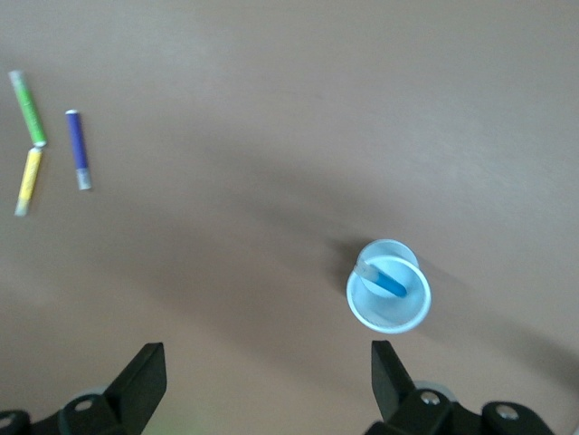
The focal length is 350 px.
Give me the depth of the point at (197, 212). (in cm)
55.1 centimetres, roughly.
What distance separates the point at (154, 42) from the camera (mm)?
Roughly 530 millimetres from the viewpoint.
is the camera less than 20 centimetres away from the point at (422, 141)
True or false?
False
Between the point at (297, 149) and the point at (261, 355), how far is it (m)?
Looks like 0.326 metres.
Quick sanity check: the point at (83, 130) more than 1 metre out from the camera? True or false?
False
